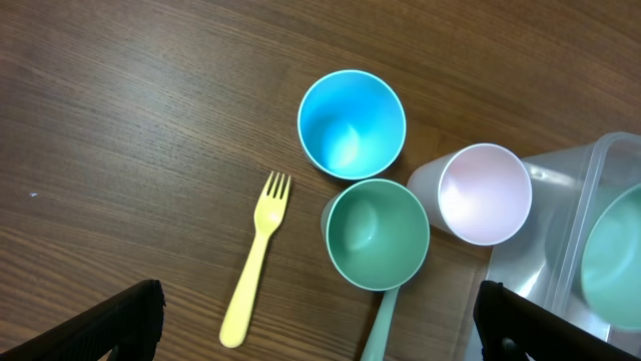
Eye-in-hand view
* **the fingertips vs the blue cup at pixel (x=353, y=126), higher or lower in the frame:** lower
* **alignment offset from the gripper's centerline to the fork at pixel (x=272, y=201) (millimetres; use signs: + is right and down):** [-43, 74]
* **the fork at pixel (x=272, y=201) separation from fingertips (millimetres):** 206
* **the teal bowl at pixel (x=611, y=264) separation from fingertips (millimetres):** 350
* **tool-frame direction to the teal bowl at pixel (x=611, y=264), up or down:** down
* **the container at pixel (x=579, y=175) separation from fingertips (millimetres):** 254
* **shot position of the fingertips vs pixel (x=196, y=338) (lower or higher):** higher
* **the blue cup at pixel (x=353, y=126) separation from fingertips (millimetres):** 230
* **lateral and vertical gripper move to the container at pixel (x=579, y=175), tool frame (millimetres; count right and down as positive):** [199, 33]
